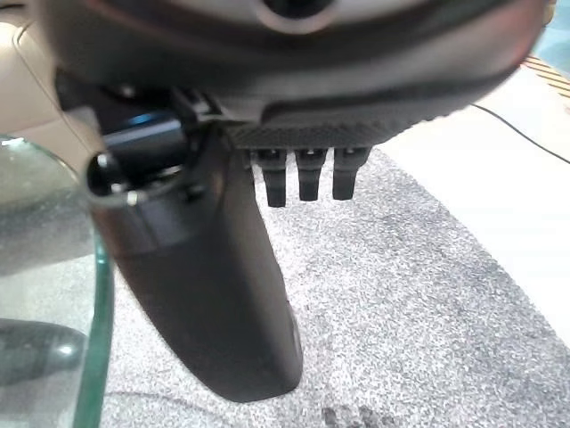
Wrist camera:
What depth does the camera see the spot at pixel (214, 358) at in cm? Tell me briefly.
Answer:
Looks like 8.1 centimetres.
Checking: how far is the spot at pixel (367, 236) from my camera right now in cm? Tell me briefly.
Answer:
Looks like 51.9 centimetres.
From where this photo was taken, how far away is the spot at pixel (215, 201) in cm? Tell me briefly.
Answer:
Approximately 6.3 centimetres.
What's the distance from my viewpoint to the spot at pixel (434, 267) in cm? Tell me briefly.
Answer:
Its depth is about 47.2 centimetres.
Give me the direct distance from the spot at pixel (214, 358) to the spot at pixel (164, 325). Measure in cm. Tell me briefly.
Answer:
Estimated: 1.9 centimetres.
